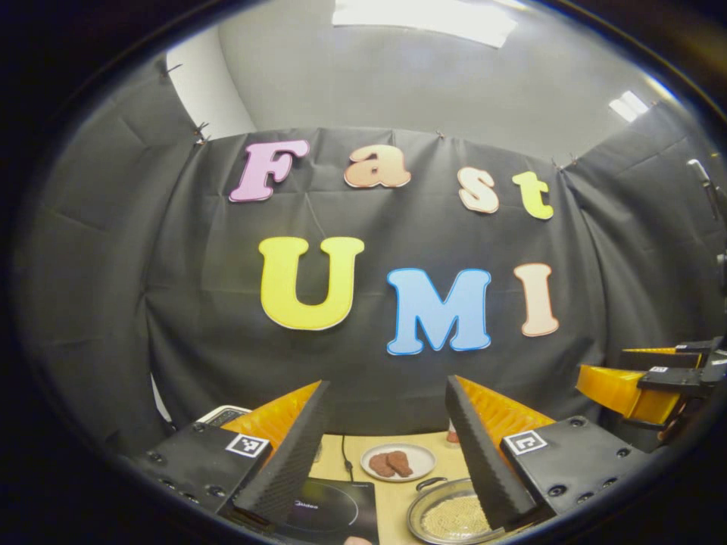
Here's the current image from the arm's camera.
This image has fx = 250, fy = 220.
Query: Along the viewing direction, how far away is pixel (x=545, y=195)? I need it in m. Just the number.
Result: 0.860
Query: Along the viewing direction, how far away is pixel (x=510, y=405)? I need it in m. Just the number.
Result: 0.089
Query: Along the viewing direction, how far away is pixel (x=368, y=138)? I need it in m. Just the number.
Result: 0.960
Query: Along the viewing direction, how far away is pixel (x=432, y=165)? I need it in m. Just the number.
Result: 0.876
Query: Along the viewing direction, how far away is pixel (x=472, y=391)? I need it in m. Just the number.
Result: 0.115
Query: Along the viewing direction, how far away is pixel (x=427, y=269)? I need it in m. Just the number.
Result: 0.745
